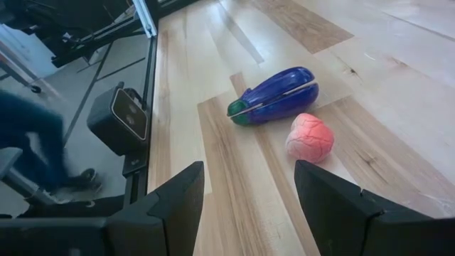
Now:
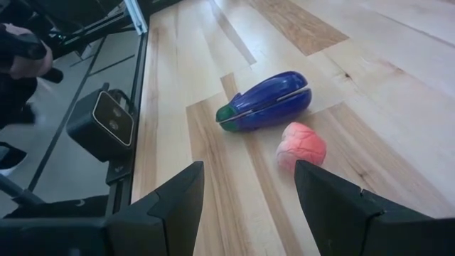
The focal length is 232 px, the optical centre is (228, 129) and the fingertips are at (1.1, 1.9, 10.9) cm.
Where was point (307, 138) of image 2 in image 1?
[315, 127]
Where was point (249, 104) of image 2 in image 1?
[259, 98]
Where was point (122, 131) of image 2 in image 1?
[138, 126]
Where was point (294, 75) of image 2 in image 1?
[302, 70]
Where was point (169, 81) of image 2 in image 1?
[180, 80]
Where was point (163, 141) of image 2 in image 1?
[176, 135]
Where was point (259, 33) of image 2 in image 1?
[266, 33]
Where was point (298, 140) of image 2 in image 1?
[307, 129]
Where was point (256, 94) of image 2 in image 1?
[265, 88]
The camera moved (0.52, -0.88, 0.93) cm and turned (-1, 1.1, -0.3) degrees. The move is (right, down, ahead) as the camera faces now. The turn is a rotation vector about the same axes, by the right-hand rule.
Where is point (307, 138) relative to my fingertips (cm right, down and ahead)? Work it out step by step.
Same point in image 1: (315, 127)
Lens distortion: small
Corrected for the turn = (315, 127) rotated by (1, -1.1, 0.3) degrees = (310, 123)
Parallax in y = 123 - 138 = -15 px
Pixels from centre = 123 - 129 = -6 px
Depth = (focal length * move down - pixels from centre * move ahead) / parallax = (232 * (-0.88) - (-6) * 0.93) / (-15) = (-204.16 - (-5.58)) / (-15) = -198.58 / (-15) = 13.2 cm
Right of the camera = (x - centre x) * depth / focal length = (307 - 228) * 13.2 / 232 = 4.5 cm
Down from the camera = (y - centre y) * depth / focal length = (138 - 129) * 13.2 / 232 = 0.5 cm
From the fingertips = (right, down, depth) - fingertips = (4.5, 0.5, 13.2) - (1.1, 1.9, 10.9) = (3.4, -1.4, 2.3) cm
Between the fingers? no
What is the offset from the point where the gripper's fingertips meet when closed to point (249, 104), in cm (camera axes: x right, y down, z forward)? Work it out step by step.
Same point in image 1: (259, 98)
Lens distortion: small
Corrected for the turn = (259, 98) rotated by (1, -1.1, 0.3) degrees = (255, 94)
Parallax in y = 94 - 104 = -10 px
Pixels from centre = 94 - 129 = -35 px
Depth = (focal length * move down - pixels from centre * move ahead) / parallax = (232 * (-0.88) - (-35) * 0.93) / (-10) = (-204.16 - (-32.55)) / (-10) = -171.61 / (-10) = 17.2 cm
Right of the camera = (x - centre x) * depth / focal length = (249 - 228) * 17.2 / 232 = 1.6 cm
Down from the camera = (y - centre y) * depth / focal length = (104 - 129) * 17.2 / 232 = -1.9 cm
From the fingertips = (right, down, depth) - fingertips = (1.6, -1.9, 17.2) - (1.1, 1.9, 10.9) = (0.5, -3.8, 6.3) cm
Between the fingers? no
